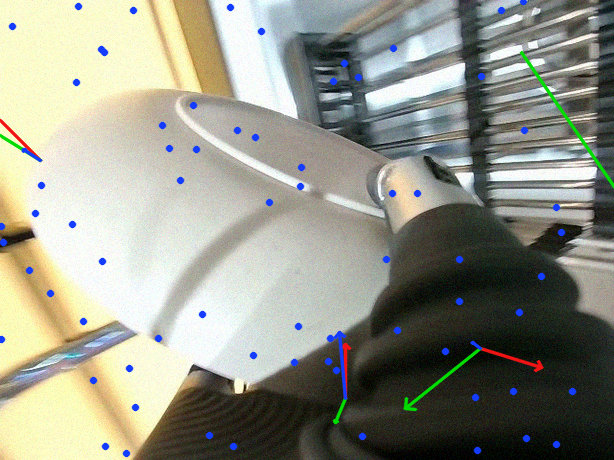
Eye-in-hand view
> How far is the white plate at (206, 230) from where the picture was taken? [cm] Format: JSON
{"estimate_cm": 8}
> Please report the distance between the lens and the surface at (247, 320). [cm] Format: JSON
{"estimate_cm": 8}
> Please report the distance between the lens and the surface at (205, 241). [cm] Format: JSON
{"estimate_cm": 8}
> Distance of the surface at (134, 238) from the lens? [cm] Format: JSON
{"estimate_cm": 8}
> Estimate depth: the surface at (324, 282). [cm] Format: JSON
{"estimate_cm": 8}
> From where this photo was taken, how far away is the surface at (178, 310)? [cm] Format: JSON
{"estimate_cm": 8}
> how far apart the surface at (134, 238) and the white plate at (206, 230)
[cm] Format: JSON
{"estimate_cm": 2}
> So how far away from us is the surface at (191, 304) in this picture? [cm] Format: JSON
{"estimate_cm": 8}
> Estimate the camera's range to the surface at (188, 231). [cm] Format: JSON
{"estimate_cm": 8}
